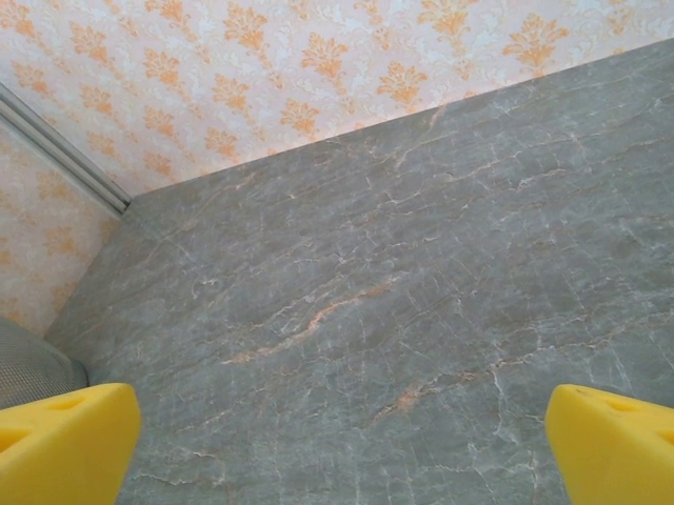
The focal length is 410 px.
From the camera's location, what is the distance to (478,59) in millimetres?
436

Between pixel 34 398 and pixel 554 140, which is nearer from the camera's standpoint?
pixel 554 140

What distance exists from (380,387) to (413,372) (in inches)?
1.03

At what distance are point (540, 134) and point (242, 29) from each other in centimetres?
34.2

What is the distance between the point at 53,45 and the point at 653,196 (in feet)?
2.266

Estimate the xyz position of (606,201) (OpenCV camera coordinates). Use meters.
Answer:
(0.199, -0.036, 0.307)

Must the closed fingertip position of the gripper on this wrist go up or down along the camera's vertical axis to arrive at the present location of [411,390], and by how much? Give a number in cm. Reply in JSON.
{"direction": "down", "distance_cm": 6.4}

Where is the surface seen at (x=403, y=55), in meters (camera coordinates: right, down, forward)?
(0.069, -0.213, 0.450)

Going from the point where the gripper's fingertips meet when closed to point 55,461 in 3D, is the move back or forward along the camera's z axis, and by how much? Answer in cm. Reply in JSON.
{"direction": "back", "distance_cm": 2.6}

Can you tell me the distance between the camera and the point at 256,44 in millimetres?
477

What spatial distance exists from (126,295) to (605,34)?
61.6cm

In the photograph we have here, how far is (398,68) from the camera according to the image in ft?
1.521

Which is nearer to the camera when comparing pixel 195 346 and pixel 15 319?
pixel 195 346

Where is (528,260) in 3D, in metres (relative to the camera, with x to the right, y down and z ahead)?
(0.140, 0.008, 0.307)

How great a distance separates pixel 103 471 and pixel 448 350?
24.5cm

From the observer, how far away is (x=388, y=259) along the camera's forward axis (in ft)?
1.213

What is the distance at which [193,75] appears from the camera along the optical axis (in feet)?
1.734

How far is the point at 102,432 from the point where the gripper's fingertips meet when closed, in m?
0.049

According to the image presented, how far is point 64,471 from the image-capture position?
0.070 meters

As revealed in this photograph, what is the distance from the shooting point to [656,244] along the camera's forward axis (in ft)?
0.888

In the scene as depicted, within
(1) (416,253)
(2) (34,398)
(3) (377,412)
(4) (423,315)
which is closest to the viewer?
(3) (377,412)

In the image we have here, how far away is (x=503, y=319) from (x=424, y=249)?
9.5 cm

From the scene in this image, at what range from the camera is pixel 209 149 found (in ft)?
2.062

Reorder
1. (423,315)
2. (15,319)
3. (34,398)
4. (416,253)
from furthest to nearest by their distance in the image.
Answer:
(15,319), (34,398), (416,253), (423,315)

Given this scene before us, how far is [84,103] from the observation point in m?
0.607

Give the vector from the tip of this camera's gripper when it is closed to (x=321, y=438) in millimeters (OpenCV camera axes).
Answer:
(-14, 101, 201)
